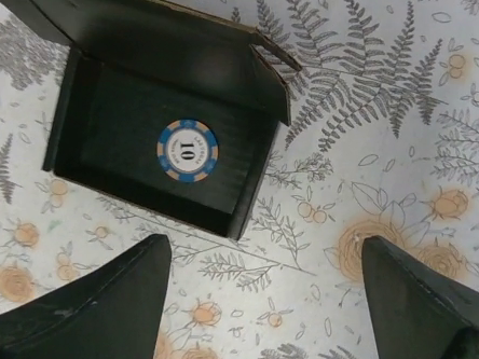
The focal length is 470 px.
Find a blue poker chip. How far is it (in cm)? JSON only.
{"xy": [188, 146], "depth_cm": 29.5}
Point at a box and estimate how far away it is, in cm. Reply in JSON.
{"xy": [173, 105], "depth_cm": 29.6}
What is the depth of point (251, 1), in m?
0.283
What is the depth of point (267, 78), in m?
0.200
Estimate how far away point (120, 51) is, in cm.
25.2
